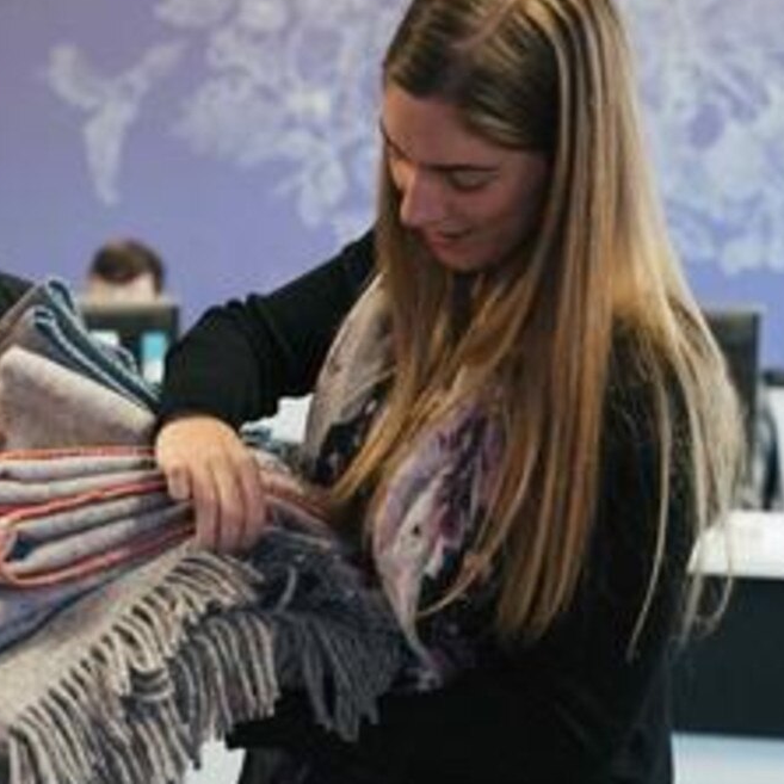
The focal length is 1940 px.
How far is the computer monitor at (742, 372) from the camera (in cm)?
359.4
